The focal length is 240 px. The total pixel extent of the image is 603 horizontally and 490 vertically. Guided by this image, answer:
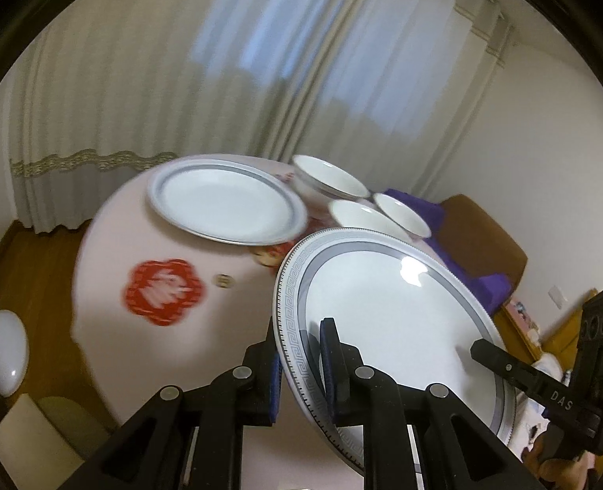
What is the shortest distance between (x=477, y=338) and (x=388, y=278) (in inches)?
3.98

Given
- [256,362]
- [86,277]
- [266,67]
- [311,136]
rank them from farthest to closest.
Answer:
[311,136] → [266,67] → [86,277] → [256,362]

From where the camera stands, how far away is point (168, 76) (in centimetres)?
75.3

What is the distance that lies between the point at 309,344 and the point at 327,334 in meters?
0.01

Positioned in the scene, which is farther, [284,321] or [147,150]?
[147,150]

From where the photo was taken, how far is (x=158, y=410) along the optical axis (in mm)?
53

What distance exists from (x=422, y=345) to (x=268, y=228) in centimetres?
24.6

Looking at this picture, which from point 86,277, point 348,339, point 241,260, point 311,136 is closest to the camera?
point 348,339

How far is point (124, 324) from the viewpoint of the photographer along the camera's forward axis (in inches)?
6.34

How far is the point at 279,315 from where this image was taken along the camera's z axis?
4.23 inches

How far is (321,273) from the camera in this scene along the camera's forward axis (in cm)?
15.5

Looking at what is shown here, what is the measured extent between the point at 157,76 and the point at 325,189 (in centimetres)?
96.5

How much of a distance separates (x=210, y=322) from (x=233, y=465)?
17.6 centimetres

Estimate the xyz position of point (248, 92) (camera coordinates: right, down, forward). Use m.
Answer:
(-0.229, -0.680, 0.930)

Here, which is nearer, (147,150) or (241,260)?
(241,260)

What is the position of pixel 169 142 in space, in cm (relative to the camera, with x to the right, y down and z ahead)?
(-59.2, -47.5, 93.7)

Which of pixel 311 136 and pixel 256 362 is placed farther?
pixel 311 136

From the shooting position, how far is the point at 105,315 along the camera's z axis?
0.514 feet

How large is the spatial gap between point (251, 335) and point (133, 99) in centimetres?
112.7

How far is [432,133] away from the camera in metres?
1.35

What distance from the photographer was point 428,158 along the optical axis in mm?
1479

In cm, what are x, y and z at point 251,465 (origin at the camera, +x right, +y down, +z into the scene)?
(-3.5, 15.1, 11.7)

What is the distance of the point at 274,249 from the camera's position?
316mm
